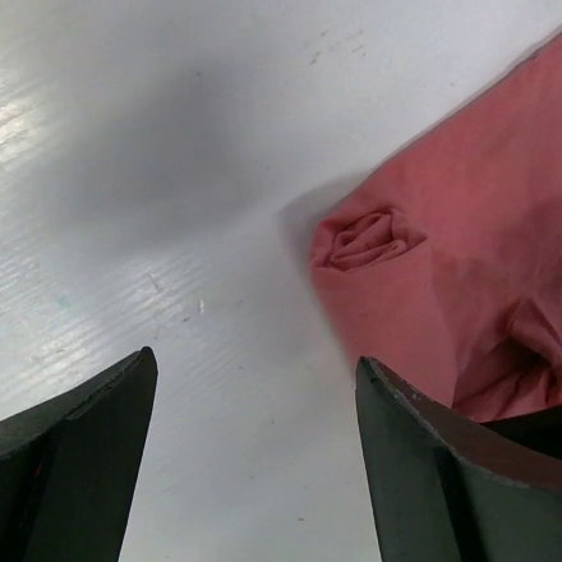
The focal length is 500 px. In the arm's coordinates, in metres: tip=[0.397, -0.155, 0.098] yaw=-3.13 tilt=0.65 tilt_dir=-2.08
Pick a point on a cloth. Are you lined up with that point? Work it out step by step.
Cloth: at (503, 263)
Spot straight below the gripper: (196, 287)
Error right in the picture ≈ 0.172 m
Error up in the picture ≈ -0.002 m
Picture right, in the arm's axes = (cos(yaw), sin(yaw)) = (cos(-3.13), sin(-3.13)) = (-1.000, -0.012)
Picture up, in the arm's axes = (-sin(yaw), cos(yaw)) = (0.012, -1.000)
Move = error right * picture right + error up * picture up = 0.172 * (-1.000, -0.012) + (-0.002) * (0.012, -1.000) = (-0.172, 0.000) m
New position = tip + move = (0.397, -0.155) + (-0.172, 0.000) = (0.225, -0.155) m
Distance to move = sqrt((-0.172)^2 + 0.000^2) = 0.172 m
Lined up (within 0.02 m)? 0.172 >= 0.02, so no
